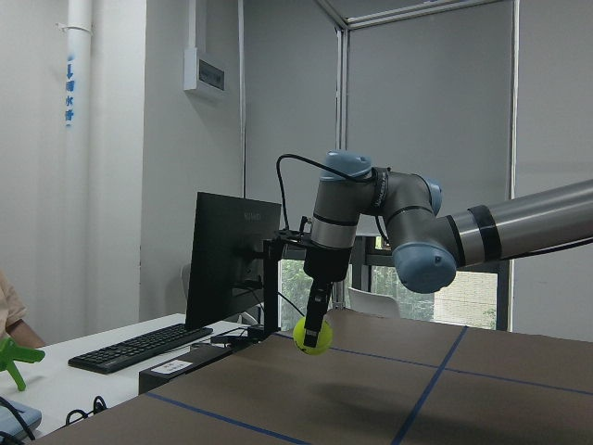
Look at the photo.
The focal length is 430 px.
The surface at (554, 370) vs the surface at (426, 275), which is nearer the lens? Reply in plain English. The closer one is the surface at (426, 275).
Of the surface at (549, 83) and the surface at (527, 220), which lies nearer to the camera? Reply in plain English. That's the surface at (527, 220).
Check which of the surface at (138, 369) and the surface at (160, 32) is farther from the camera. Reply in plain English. My answer is the surface at (160, 32).
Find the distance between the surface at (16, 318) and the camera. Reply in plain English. Its depth is about 1525 millimeters.
